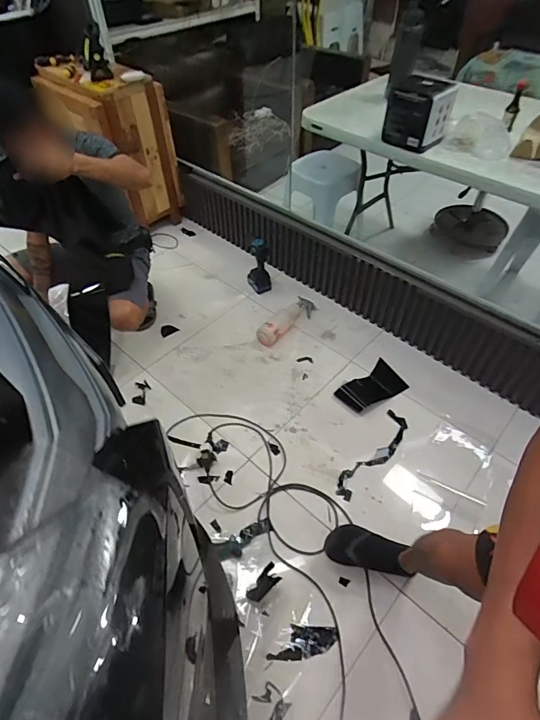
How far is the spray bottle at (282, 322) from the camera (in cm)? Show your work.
Edge pixels: (258, 341), (312, 301)
Real size ≈ 28.9 cm
Size in pixels = √((312 - 258)² + (341 - 301)²) = 67 px
Focal length ≈ 420 px
Distance from the camera = focal length × real size / size in pixels = 420 × 28.9 / 67 = 181.2 cm
